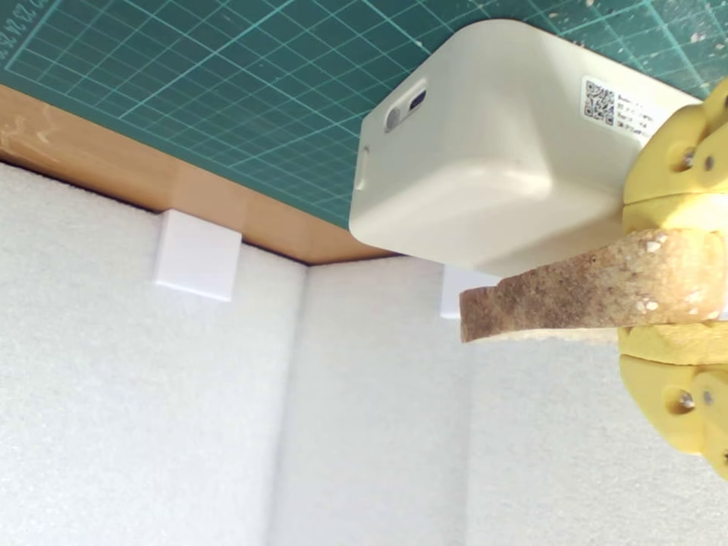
Find any block and give the pixel. It may not be in the frame, in which case answer not visible. x=494, y=159
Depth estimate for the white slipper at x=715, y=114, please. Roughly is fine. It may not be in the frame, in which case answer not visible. not visible
depth from camera for the spot at x=246, y=327
Roughly is fine. 544mm.
